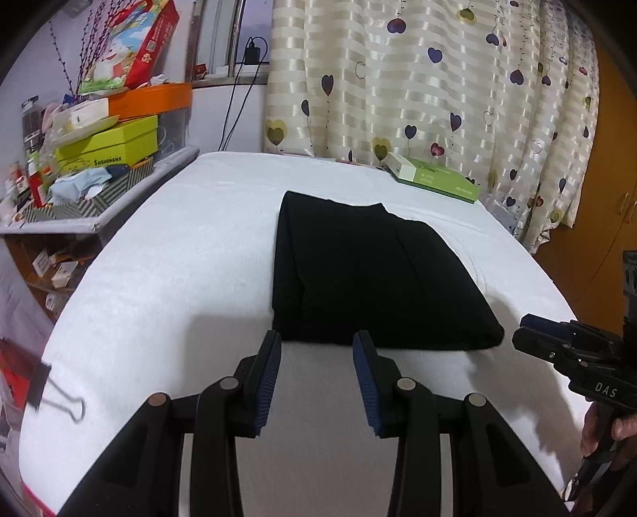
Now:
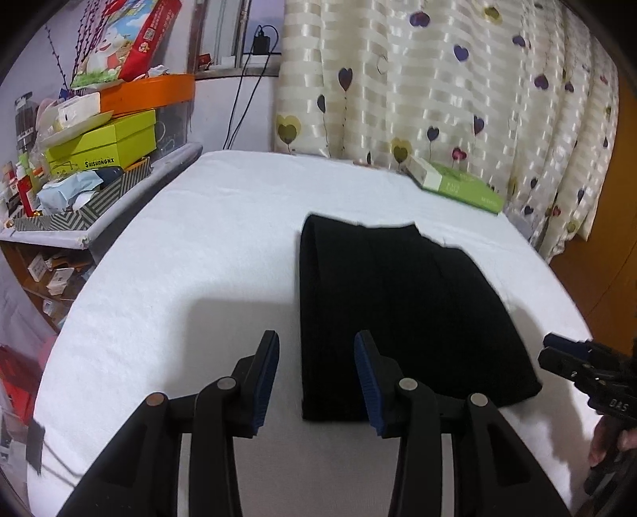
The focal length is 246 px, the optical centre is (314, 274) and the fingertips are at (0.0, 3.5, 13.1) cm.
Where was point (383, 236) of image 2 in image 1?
[350, 212]
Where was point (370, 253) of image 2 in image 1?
[335, 223]
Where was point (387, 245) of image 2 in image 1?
[354, 219]
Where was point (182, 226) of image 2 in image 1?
[182, 210]
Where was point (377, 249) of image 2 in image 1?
[344, 223]
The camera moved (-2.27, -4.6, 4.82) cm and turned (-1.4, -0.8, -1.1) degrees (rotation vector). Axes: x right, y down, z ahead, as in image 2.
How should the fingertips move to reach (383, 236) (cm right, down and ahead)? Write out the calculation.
In image 1: (350, 212)
Lens distortion: small
Corrected for the turn = (350, 212) rotated by (1.4, 0.8, 1.1) degrees = (355, 206)
Parallax in y = 206 − 236 = -30 px
Pixels from centre = 206 − 274 = -68 px
Depth = (focal length × move down − pixels from centre × move ahead) / parallax = (246 × (-4.6) − (-68) × 4.82) / (-30) = (-1131.6 − (-327.76)) / (-30) = -803.84 / (-30) = 26.8 cm
Right of the camera ≈ 7.8 cm
Down from the camera ≈ -4.2 cm
From the fingertips = (right, down, depth) − fingertips = (7.8, -4.2, 26.8) − (0.0, 3.5, 13.1) = (7.8, -7.7, 13.7) cm
Between the fingers? no
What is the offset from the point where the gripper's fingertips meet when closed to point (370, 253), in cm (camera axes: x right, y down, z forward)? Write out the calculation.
In image 1: (335, 223)
Lens distortion: small
Corrected for the turn = (335, 223) rotated by (1.4, 0.8, 1.1) degrees = (340, 217)
Parallax in y = 217 − 253 = -36 px
Pixels from centre = 217 − 274 = -57 px
Depth = (focal length × move down − pixels from centre × move ahead) / parallax = (246 × (-4.6) − (-57) × 4.82) / (-36) = (-1131.6 − (-274.74)) / (-36) = -856.86 / (-36) = 23.8 cm
Right of the camera = (x − centre x) × depth / focal length = (370 − 314) × 23.8 / 246 = 5.4 cm
Down from the camera = (y − centre y) × depth / focal length = (253 − 274) × 23.8 / 246 = -2.0 cm
From the fingertips = (right, down, depth) − fingertips = (5.4, -2.0, 23.8) − (0.0, 3.5, 13.1) = (5.4, -5.5, 10.7) cm
Between the fingers? no
